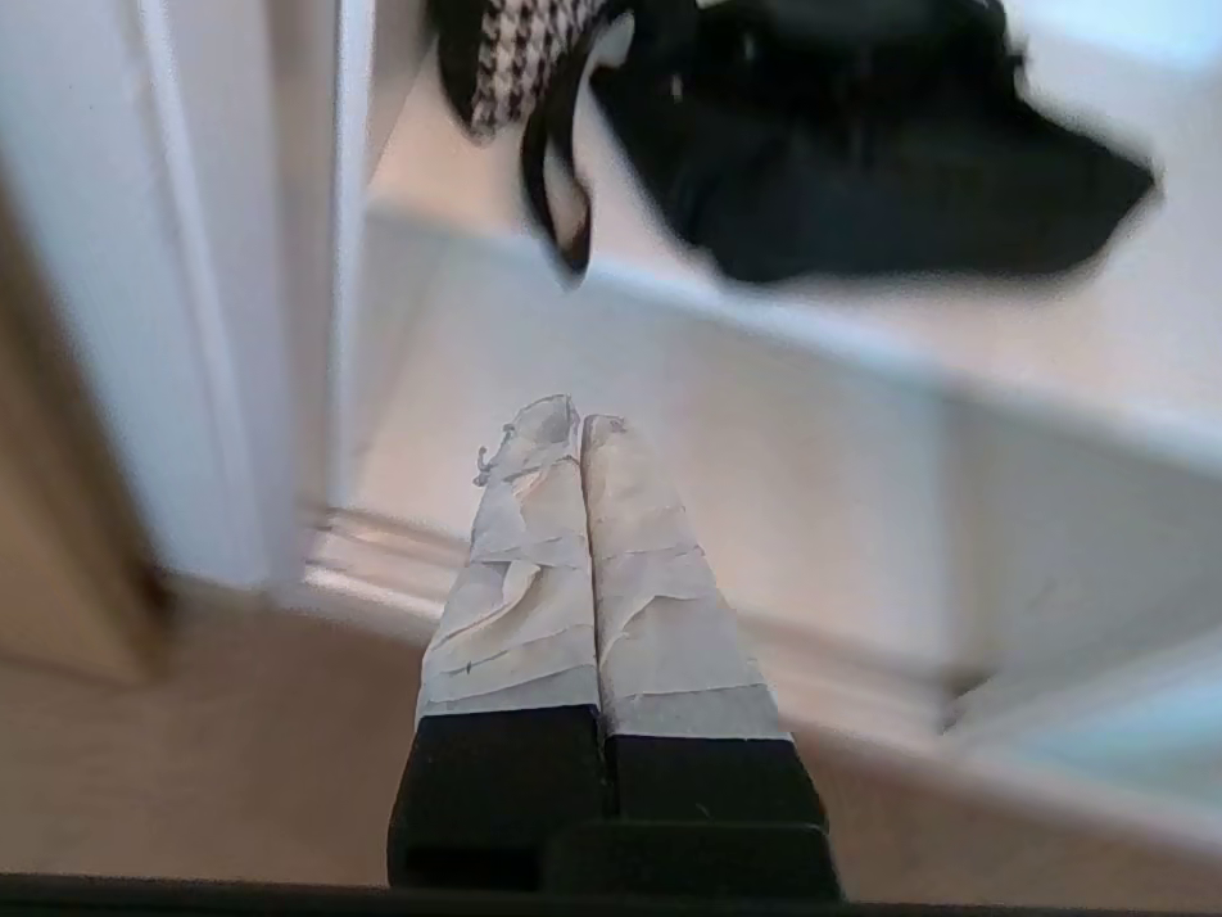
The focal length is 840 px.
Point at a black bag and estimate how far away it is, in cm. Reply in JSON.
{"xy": [841, 148], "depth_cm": 46.1}
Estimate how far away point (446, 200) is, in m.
0.538
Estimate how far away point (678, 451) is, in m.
1.046
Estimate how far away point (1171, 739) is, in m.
0.762
